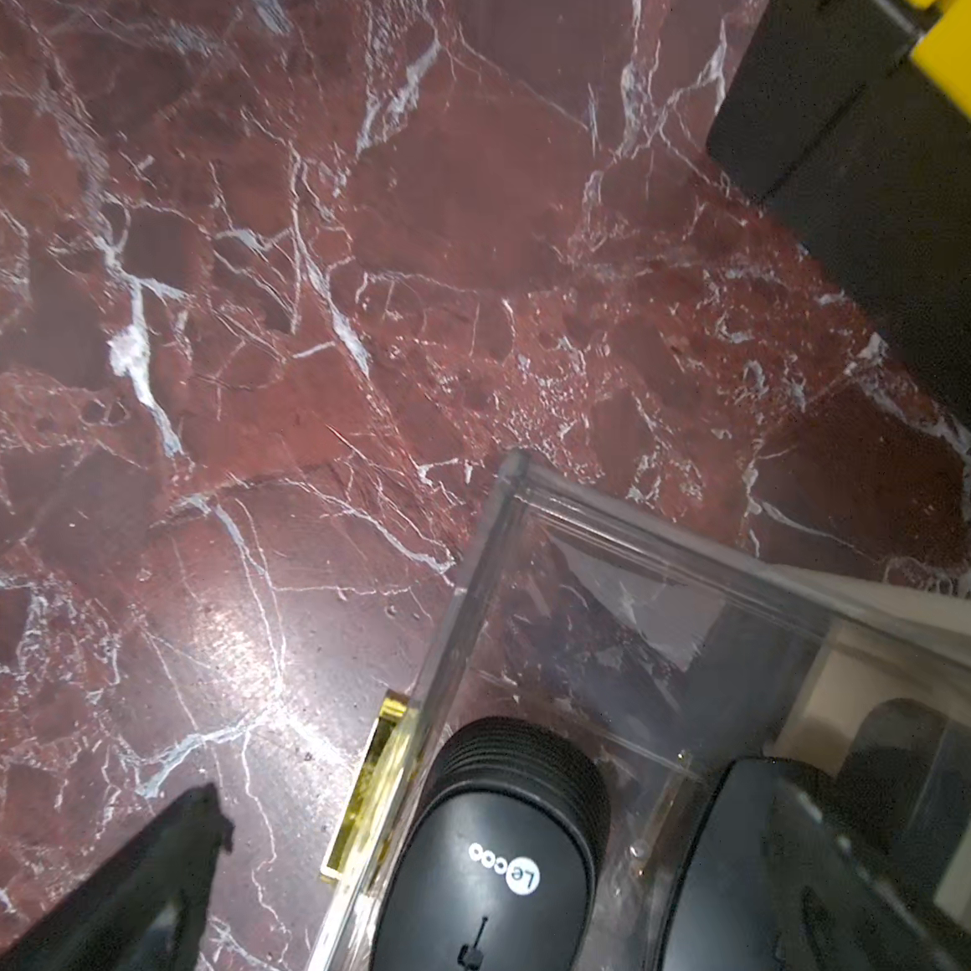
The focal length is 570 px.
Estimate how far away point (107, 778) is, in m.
0.28
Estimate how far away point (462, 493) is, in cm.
27.9
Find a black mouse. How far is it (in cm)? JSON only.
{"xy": [495, 876], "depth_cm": 17.1}
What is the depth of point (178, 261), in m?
0.29
